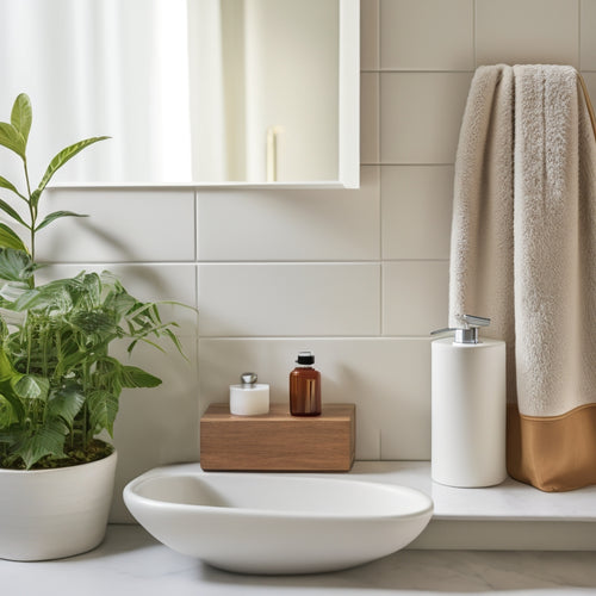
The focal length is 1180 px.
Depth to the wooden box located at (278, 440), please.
Around 141.0 cm

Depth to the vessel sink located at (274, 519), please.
Around 125.5 cm

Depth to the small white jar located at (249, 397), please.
Around 142.9 cm

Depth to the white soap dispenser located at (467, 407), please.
Around 136.6 cm

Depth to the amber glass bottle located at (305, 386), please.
Around 143.4 cm

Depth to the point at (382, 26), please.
Around 147.4 cm

